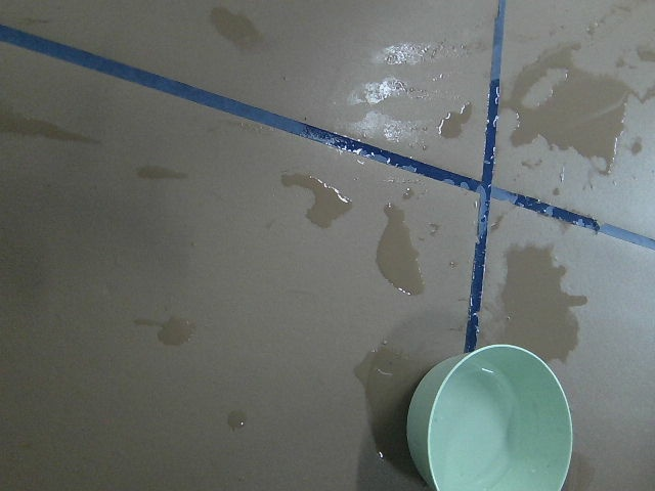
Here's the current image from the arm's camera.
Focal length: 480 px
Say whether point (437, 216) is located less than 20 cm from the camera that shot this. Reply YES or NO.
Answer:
NO
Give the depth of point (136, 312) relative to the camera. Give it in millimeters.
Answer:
279
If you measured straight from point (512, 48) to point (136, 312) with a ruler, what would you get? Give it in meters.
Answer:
0.374
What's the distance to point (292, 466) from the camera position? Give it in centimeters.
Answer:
30.1
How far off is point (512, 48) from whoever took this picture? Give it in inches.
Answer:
16.5
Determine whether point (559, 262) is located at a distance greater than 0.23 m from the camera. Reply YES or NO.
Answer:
YES
